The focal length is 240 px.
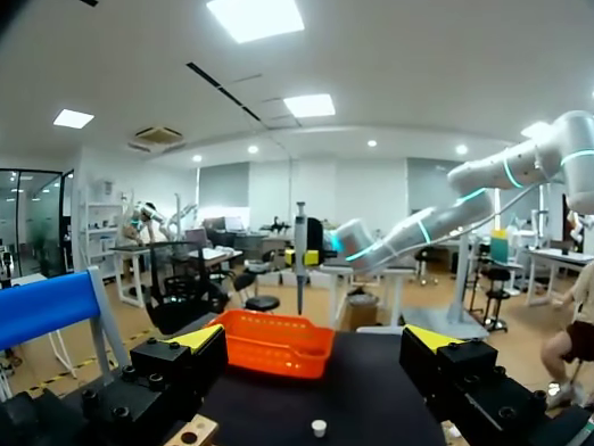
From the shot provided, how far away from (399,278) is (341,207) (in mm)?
3624

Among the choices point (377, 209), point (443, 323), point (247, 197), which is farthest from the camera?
point (247, 197)

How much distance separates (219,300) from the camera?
170.0 centimetres

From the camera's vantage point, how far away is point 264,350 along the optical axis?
1.469 ft

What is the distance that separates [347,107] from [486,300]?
3372mm

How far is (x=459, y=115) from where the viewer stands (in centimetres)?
262.2

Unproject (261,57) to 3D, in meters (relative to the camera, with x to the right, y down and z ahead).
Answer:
(-0.364, -1.588, 1.899)

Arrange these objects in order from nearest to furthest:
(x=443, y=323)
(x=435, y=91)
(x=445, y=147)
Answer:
(x=443, y=323)
(x=435, y=91)
(x=445, y=147)

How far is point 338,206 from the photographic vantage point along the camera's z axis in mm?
5226

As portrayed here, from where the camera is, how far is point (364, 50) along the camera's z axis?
1738 millimetres

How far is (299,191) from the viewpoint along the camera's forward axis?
5460 mm

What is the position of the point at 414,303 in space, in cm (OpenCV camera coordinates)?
(156.6, 105.8, 282.1)

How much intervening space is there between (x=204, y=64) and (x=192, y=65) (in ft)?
0.387

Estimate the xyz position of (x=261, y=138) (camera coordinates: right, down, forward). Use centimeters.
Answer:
(-64.5, -150.9, 408.2)

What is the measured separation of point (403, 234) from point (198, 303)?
5.162 ft

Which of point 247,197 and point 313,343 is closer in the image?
point 313,343

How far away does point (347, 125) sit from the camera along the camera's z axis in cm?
359.5

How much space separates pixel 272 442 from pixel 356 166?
17.480ft

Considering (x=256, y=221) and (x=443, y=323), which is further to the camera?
(x=256, y=221)

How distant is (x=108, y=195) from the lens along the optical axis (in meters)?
3.561

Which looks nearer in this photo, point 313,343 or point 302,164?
point 313,343

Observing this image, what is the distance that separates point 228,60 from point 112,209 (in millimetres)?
3806

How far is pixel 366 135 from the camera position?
3816 millimetres
